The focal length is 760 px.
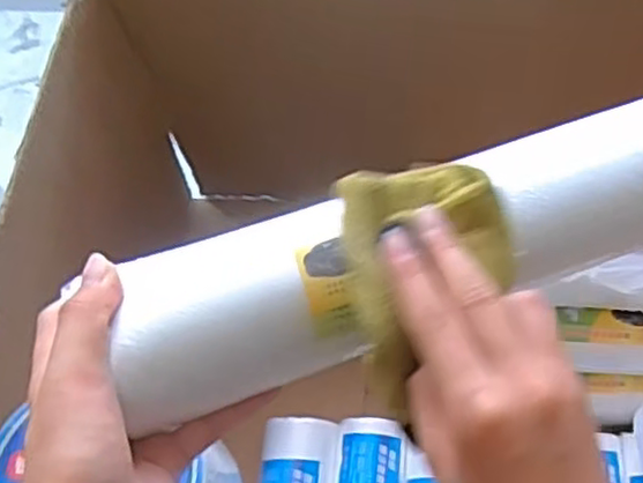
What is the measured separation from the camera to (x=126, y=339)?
31.2 centimetres

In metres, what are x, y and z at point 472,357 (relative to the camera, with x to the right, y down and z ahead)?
(0.054, 0.041, 0.266)

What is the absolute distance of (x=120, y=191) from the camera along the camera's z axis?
2.159ft

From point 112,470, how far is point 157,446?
51mm

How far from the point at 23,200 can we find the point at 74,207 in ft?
0.24

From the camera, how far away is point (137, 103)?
0.66 m

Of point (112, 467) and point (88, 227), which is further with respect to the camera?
point (88, 227)

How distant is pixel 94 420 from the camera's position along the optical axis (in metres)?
0.29

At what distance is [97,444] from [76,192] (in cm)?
33.9

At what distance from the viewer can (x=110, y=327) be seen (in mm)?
313

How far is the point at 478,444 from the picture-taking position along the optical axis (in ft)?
0.84

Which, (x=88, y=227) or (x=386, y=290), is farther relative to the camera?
(x=88, y=227)

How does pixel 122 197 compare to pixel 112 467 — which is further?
pixel 122 197

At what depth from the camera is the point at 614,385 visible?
66.3 cm

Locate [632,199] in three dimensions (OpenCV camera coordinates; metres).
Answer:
(0.142, -0.019, 0.334)

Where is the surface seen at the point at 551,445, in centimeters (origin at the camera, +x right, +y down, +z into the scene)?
(8.1, 7.2, 26.2)

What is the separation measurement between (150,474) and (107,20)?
0.40 m

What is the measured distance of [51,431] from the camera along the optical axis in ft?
0.94

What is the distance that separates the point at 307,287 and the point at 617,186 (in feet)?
0.48

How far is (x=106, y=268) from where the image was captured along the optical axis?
0.32 metres

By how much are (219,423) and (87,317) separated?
0.255 ft
